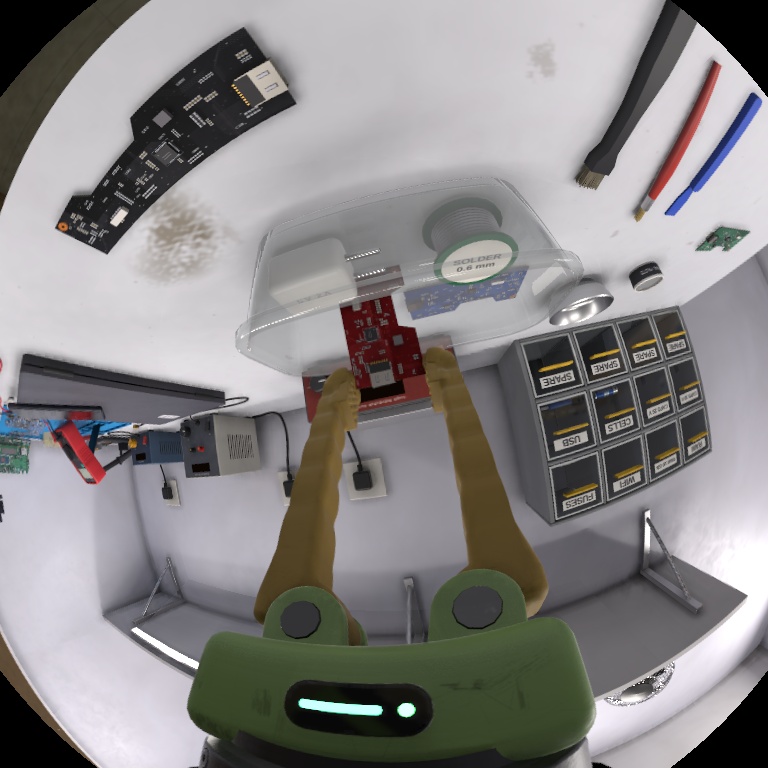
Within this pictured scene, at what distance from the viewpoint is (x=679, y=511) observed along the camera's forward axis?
1.306 feet

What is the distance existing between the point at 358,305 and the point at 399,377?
5.0cm

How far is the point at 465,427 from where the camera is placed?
0.319 ft

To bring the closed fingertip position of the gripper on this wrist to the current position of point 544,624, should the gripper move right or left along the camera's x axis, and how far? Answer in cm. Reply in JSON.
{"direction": "right", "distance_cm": 1.7}

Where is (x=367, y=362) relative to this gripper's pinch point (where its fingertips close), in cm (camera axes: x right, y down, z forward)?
(-1.4, -0.9, -0.4)

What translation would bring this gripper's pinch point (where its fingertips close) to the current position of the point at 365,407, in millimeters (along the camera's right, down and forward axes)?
(-25, 30, 156)

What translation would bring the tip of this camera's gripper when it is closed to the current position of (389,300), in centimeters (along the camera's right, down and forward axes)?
(-0.1, -4.7, -0.4)

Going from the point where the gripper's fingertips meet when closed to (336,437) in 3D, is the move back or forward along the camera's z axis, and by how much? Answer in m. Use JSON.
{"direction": "back", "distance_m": 0.052}

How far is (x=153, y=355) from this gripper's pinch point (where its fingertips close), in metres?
0.230

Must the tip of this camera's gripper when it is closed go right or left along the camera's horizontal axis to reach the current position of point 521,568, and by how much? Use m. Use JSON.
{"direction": "right", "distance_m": 0.024}

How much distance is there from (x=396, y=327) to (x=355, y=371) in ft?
0.117

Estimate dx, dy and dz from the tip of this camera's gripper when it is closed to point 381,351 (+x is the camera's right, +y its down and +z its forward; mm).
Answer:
(-6, -16, -5)

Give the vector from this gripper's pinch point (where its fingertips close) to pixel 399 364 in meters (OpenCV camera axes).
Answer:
(0.005, -0.008, -0.007)

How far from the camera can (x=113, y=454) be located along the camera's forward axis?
70.8 centimetres

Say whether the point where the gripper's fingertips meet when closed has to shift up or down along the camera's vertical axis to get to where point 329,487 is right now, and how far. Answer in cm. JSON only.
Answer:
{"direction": "down", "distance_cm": 3.8}

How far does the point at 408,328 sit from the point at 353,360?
0.038m

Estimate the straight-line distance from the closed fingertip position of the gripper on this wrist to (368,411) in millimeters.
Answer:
162

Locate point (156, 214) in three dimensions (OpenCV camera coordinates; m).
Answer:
(-0.102, -0.076, 0.085)

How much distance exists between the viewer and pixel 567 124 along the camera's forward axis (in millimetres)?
71

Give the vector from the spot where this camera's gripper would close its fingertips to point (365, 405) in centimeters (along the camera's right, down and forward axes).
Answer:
(-2.5, 2.8, 15.6)
